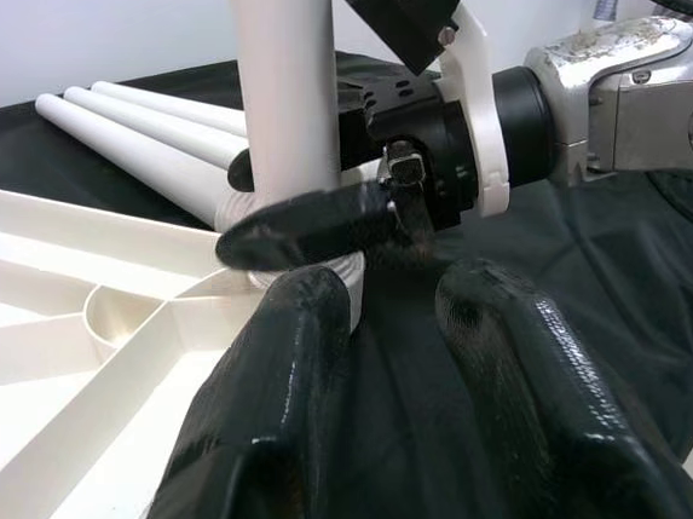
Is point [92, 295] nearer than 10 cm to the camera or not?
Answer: nope
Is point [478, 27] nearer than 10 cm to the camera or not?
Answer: nope
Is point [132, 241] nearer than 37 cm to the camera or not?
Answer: yep
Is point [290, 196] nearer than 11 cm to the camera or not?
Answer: nope
